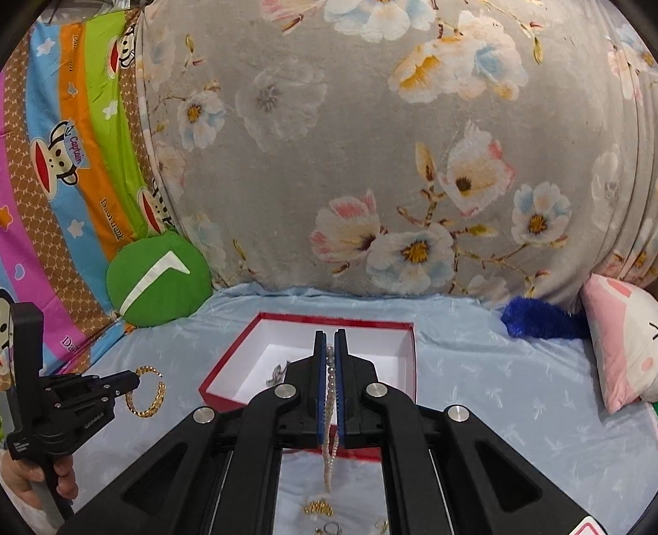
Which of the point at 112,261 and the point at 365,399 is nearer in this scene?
the point at 365,399

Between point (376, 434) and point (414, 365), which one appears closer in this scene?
point (376, 434)

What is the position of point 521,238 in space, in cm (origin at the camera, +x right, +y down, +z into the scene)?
(44.5, -7.2, 48.3)

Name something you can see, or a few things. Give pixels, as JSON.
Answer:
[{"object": "pearl necklace", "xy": [328, 452]}]

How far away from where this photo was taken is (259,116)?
49.9 cm

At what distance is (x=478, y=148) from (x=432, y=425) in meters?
0.533

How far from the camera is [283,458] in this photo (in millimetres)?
318

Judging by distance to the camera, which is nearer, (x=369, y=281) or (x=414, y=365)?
(x=414, y=365)

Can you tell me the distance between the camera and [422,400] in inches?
15.92

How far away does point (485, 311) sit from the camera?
54.6 centimetres

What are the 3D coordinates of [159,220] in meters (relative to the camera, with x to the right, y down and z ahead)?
(-0.575, -0.162, 0.744)

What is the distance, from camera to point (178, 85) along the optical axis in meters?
0.483

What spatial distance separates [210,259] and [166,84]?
57.5 cm

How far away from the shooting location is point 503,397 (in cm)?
36.5

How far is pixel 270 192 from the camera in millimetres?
601

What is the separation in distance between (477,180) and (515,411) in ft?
1.511

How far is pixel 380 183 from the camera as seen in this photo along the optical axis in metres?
0.526

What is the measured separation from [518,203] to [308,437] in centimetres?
60.0
